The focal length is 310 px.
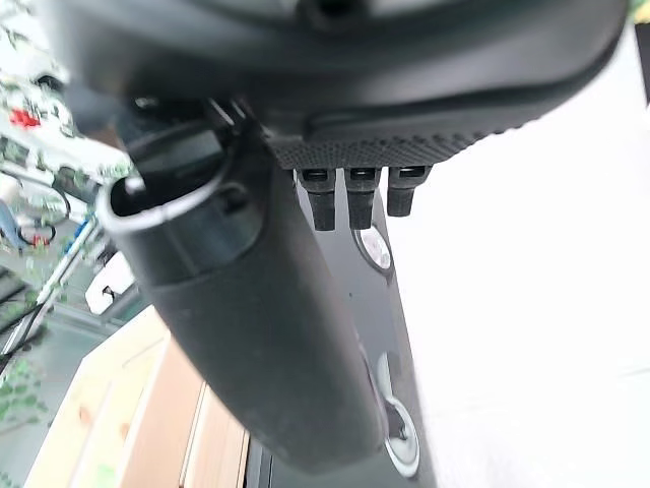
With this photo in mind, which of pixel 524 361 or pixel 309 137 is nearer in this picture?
pixel 309 137

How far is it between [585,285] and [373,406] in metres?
0.644

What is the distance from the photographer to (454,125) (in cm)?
6.1

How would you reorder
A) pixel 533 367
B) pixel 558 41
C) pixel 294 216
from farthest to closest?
pixel 533 367 → pixel 294 216 → pixel 558 41

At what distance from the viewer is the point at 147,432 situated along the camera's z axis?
33.1cm

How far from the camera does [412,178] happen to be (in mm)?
113

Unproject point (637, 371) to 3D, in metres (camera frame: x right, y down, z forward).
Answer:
(0.475, 0.179, 0.452)

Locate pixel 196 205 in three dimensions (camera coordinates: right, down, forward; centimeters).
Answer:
(-2.3, -0.9, 5.6)

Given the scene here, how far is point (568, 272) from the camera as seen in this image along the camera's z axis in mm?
577

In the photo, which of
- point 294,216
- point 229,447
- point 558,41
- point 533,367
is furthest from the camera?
point 533,367

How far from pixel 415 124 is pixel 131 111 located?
52mm

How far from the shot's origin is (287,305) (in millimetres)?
69

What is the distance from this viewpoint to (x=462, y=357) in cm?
64.5

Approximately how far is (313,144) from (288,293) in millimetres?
36

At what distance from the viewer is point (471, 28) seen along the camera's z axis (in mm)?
45

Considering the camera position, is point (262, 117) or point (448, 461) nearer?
point (262, 117)

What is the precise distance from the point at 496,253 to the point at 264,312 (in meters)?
0.749

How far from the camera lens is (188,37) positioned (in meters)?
0.044

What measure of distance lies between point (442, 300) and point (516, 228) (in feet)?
0.757

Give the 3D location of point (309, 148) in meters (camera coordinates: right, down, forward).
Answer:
(-0.003, -0.027, 0.079)

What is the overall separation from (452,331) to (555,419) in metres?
0.229

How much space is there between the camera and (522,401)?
53.9 cm
